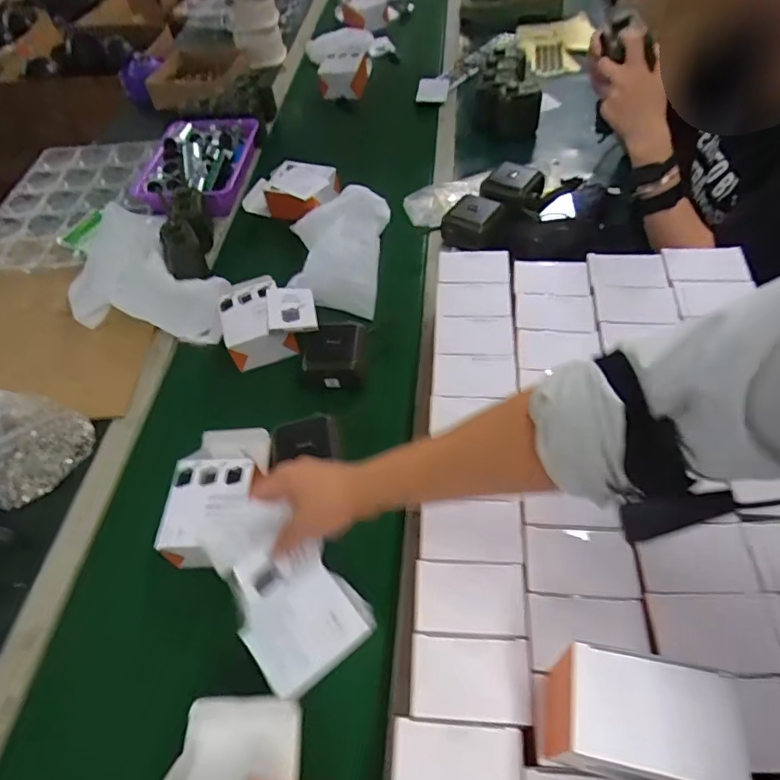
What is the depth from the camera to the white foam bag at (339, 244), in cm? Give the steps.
Edges: (358, 184), (358, 317)
Actual size parallel to the image plane ≈ 23.5 cm
Size in pixels = 317 - 184 = 133 px
Focal length ≈ 520 px
Distance from the camera = focal length * actual size / size in pixels = 520 * 23.5 / 133 = 91.9 cm
